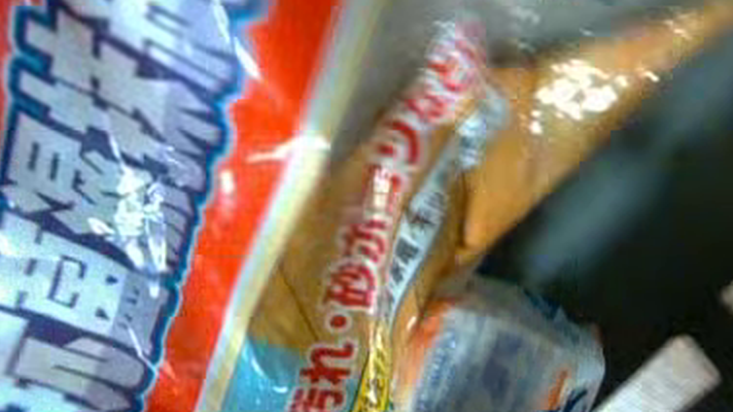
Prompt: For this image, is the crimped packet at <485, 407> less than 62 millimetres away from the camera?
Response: no

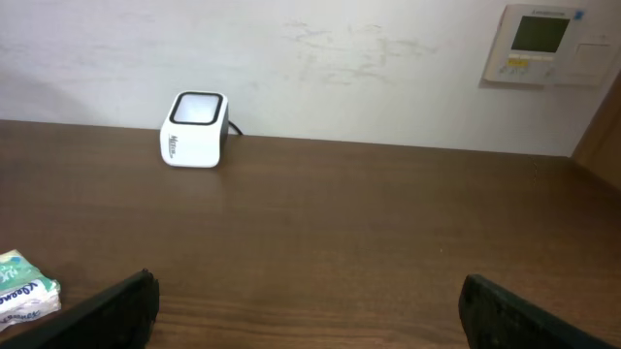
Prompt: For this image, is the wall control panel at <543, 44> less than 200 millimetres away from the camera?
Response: no

